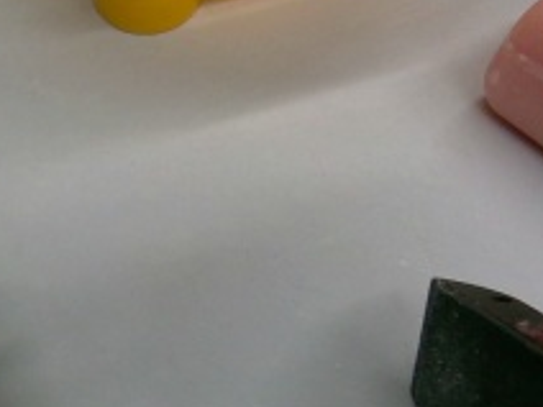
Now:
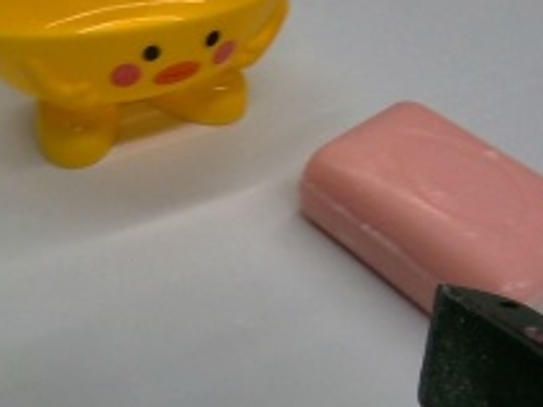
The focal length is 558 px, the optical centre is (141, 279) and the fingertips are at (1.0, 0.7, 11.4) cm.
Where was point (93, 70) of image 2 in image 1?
out of view
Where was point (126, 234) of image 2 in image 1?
[225, 128]
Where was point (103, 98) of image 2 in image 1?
out of view
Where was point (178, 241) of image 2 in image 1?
[302, 141]
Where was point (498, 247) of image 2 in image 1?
out of view
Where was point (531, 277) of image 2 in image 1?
out of view
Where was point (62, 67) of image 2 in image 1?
out of view
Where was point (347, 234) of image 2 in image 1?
out of view
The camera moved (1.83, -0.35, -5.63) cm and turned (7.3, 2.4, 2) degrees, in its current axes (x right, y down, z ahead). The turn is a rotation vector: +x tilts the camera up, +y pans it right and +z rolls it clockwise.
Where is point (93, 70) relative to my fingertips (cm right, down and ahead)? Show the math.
Same point in image 1: out of view, so can't triangulate
Depth ~ 17.0 cm
Right of the camera = (x - centre x) * depth / focal length = (93 - 141) * 17.0 / 558 = -1.5 cm
Down from the camera = (y - centre y) * depth / focal length = (70 - 279) * 17.0 / 558 = -6.4 cm
From the fingertips = (right, down, depth) - fingertips = (-1.5, -6.4, 17.0) - (1.0, 0.7, 11.4) = (-2.5, -7.1, 5.6) cm
Between the fingers? no
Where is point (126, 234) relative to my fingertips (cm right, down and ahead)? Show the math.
Same point in image 1: (225, 128)
Lens distortion: small
Corrected for the turn = (225, 128) rotated by (-7.3, -2.4, -2) degrees = (195, 200)
Shift in x = 195 - 126 = 69 px
Pixels from centre = 195 - 141 = 54 px
Depth = (focal length * move right - pixels from centre * move ahead) / shift = (558 * 1.83 - 54 * (-5.63)) / 69 = (1021.14 - (-304.02)) / 69 = 1325.16 / 69 = 19.2 cm
Right of the camera = (x - centre x) * depth / focal length = (126 - 141) * 19.2 / 558 = -0.5 cm
Down from the camera = (y - centre y) * depth / focal length = (234 - 279) * 19.2 / 558 = -1.5 cm
From the fingertips = (right, down, depth) - fingertips = (-0.5, -1.5, 19.2) - (1.0, 0.7, 11.4) = (-1.5, -2.2, 7.8) cm
Between the fingers? no
